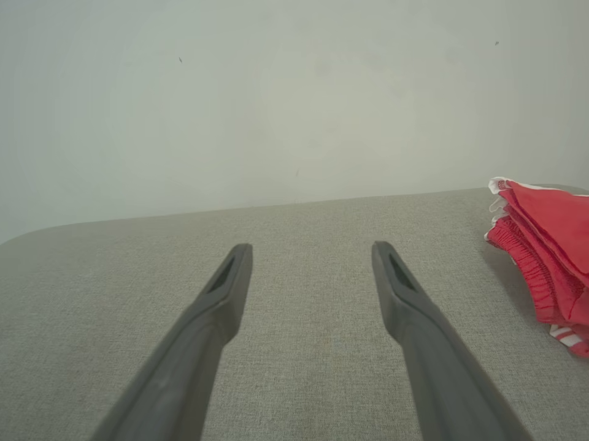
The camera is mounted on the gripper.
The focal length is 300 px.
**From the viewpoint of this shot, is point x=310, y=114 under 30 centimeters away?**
no

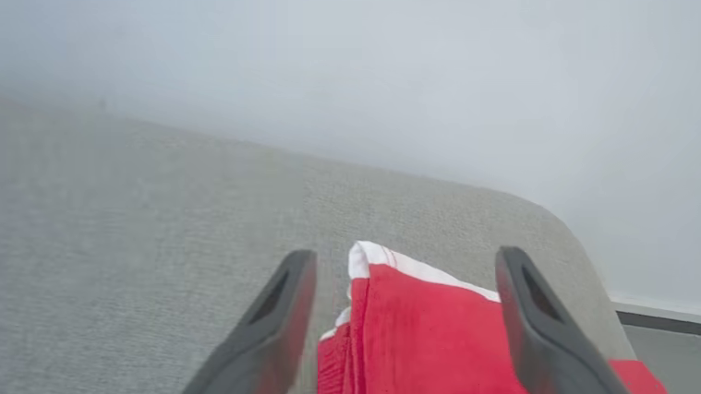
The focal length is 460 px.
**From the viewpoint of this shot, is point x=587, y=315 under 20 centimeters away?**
no

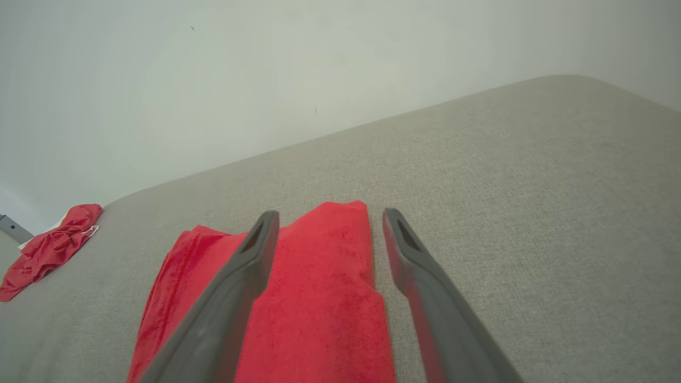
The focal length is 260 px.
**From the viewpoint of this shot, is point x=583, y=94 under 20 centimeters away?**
no

